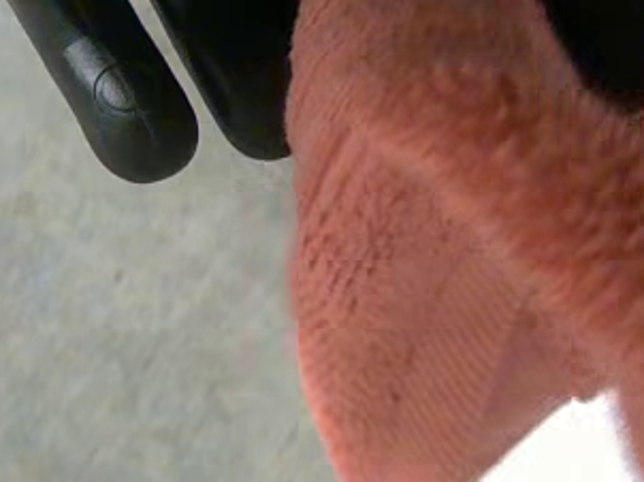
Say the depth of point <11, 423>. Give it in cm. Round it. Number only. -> 62
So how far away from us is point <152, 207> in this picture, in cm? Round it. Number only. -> 63
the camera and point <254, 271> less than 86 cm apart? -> yes
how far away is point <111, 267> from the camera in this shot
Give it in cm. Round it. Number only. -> 63
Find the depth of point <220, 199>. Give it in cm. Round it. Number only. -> 64
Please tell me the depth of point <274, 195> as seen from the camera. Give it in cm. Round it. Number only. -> 65
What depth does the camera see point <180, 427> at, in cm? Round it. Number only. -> 63
